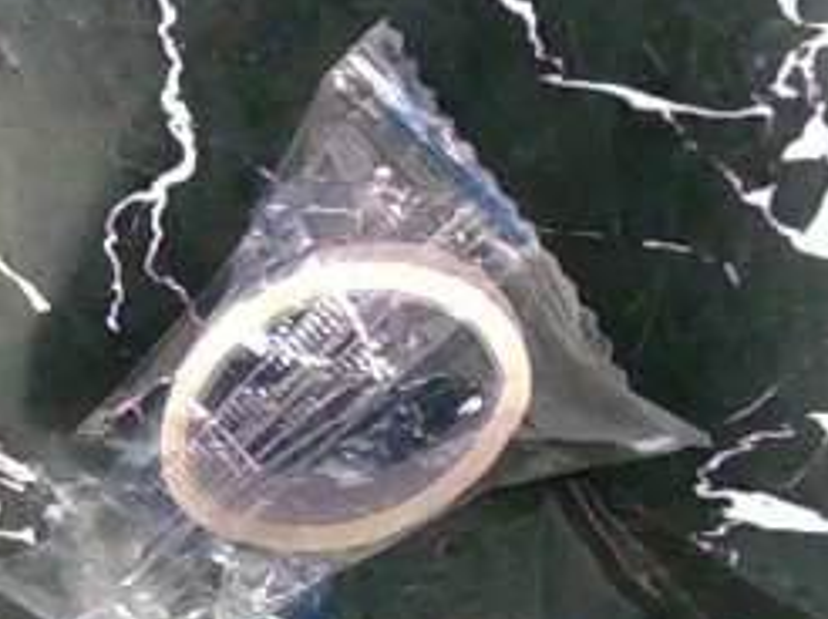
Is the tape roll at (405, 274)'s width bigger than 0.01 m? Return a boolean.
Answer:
true
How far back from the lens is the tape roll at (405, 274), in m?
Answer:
~0.119 m
